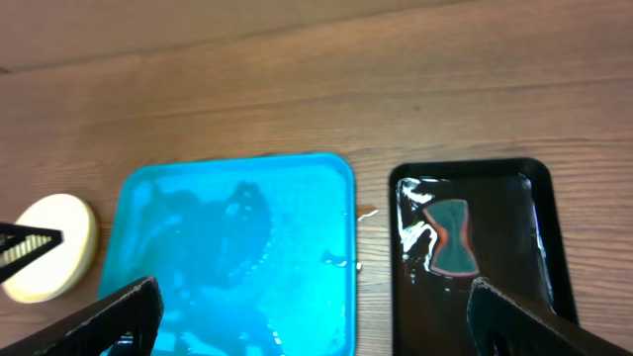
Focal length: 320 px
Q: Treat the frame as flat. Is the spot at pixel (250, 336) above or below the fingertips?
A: Below
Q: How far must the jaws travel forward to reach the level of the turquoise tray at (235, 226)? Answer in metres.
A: 0.347 metres
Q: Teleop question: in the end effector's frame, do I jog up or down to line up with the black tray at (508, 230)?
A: Down
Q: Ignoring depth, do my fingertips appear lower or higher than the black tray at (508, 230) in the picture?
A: Lower
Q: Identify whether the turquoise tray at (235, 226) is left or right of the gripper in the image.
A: Left
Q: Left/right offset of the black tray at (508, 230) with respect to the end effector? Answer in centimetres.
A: 24.0 centimetres right
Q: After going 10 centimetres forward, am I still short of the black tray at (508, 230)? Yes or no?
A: Yes
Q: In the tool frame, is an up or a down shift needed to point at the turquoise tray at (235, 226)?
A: Down
